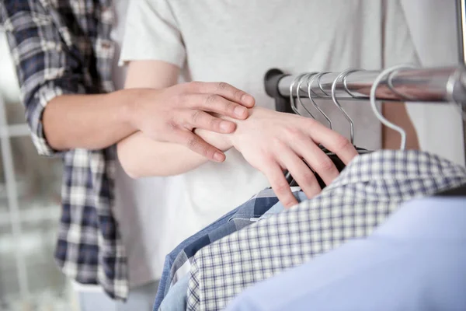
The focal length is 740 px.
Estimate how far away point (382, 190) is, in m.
0.848
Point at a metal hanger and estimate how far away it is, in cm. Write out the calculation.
Pixel: (374, 105)
Edge pixels: (384, 70), (401, 149)
Size in the image = sqrt((401 - 384)^2 + (149 - 70)^2) = 81 px
Real size: about 9.5 cm
Distance = focal length * real size / size in the image = 740 * 9.5 / 81 = 86.8 cm
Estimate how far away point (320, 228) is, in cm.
87.1
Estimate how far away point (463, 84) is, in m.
0.786
